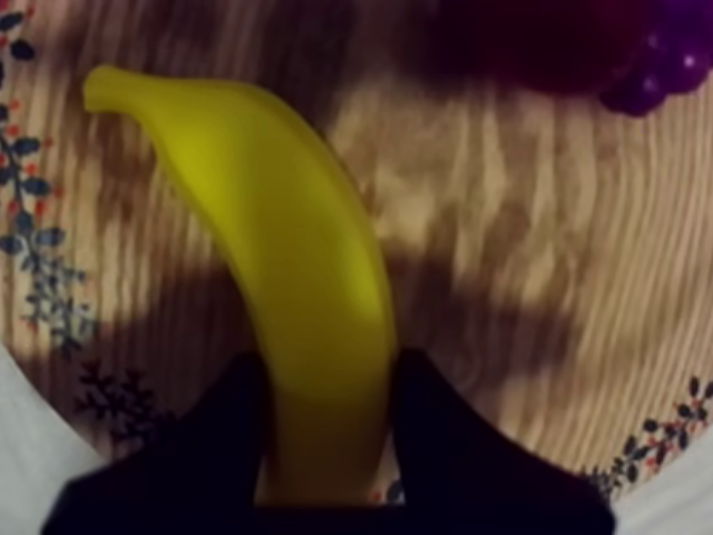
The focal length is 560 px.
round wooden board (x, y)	(527,285)
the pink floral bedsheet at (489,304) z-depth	No pink floral bedsheet in view
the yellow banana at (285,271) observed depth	10.7 centimeters
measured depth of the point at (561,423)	16.1 centimeters
